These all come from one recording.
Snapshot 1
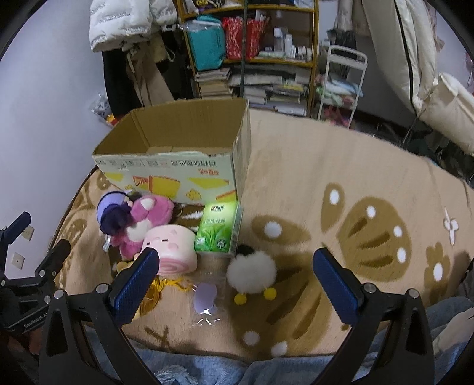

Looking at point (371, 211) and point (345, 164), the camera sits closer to point (371, 211).
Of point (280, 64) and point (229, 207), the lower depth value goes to point (229, 207).
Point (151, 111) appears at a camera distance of 31.0 cm.
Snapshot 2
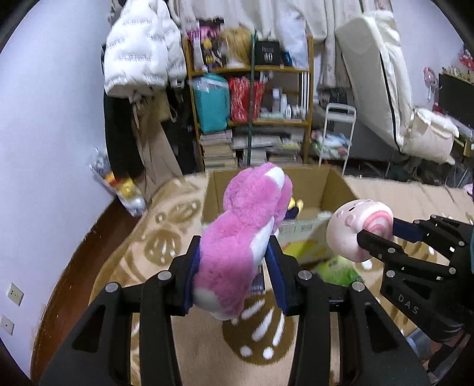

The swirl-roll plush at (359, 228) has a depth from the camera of 14.5 cm.
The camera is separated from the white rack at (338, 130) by 106.7 cm.
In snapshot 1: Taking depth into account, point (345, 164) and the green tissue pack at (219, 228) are 28.0 cm apart.
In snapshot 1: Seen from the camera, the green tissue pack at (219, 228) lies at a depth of 23.6 cm.
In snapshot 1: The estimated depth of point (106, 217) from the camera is 20.0 cm.
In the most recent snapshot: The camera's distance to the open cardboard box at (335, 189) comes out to 32.4 cm.
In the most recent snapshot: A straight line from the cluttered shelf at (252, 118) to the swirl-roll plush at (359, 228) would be 95.8 cm long.
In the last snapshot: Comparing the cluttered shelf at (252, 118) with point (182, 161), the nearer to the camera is the cluttered shelf at (252, 118).
